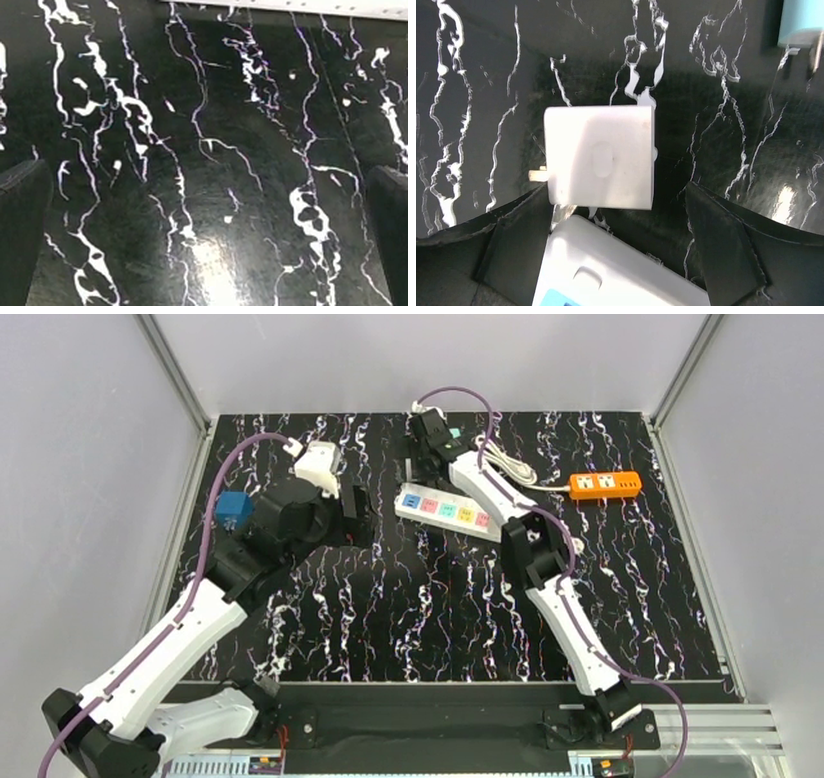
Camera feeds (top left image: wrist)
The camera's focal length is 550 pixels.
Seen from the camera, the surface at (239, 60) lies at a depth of 44 cm.
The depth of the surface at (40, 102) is 41 cm.
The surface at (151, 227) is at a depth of 40 cm.
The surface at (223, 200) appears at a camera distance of 41 cm.
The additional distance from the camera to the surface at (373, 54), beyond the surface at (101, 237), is 6 cm.
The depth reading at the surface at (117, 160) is 41 cm.
